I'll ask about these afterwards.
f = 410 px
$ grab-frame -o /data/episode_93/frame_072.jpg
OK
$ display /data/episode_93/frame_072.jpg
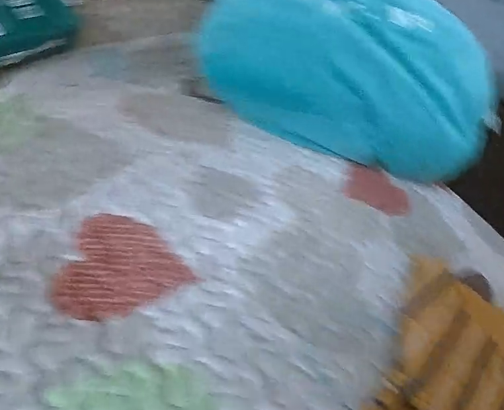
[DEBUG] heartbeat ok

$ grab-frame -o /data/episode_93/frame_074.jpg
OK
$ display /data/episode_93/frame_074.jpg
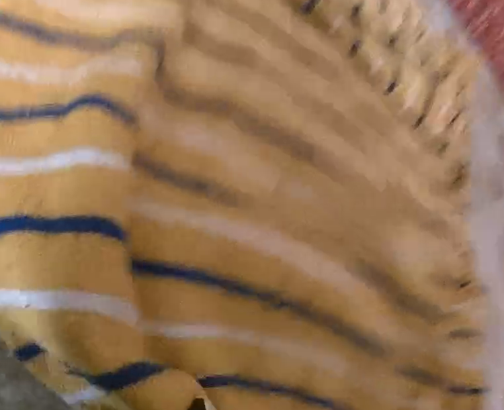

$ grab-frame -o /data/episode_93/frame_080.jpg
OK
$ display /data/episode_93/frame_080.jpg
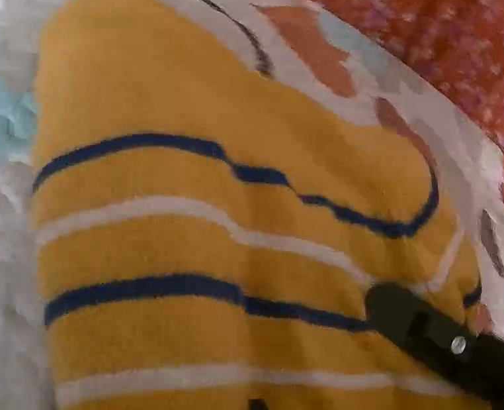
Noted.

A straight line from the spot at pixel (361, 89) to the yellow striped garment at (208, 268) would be 11.9 in long.
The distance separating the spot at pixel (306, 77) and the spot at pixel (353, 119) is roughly 1.9 in.
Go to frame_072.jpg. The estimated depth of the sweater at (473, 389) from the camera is 10.0 in.
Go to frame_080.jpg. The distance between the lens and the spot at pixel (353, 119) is 12.8 in.
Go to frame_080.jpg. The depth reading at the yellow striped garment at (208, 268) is 4.3 in.
